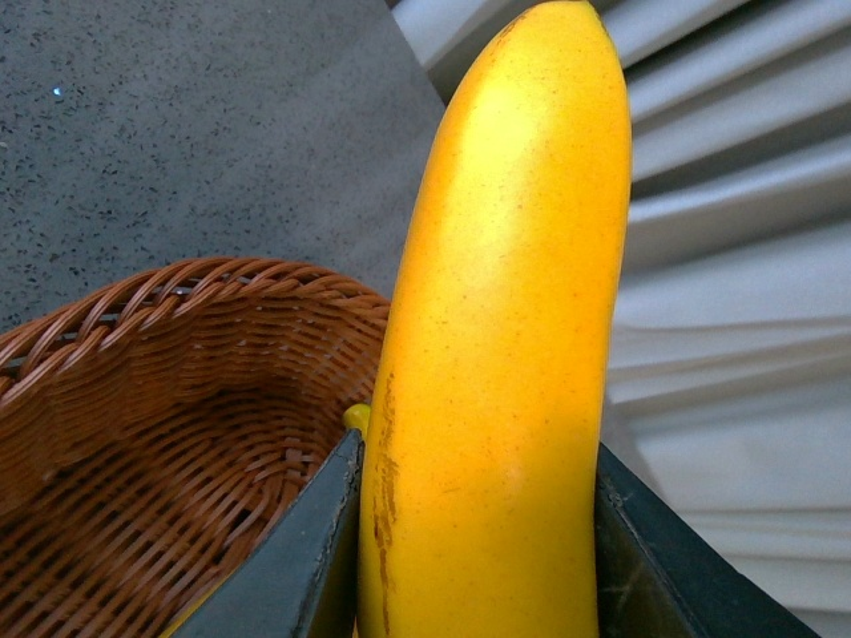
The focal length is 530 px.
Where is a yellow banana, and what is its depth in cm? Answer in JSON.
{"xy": [512, 334], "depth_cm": 7.3}
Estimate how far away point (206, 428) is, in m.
0.20
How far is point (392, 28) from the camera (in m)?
0.43
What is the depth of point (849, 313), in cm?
38.2
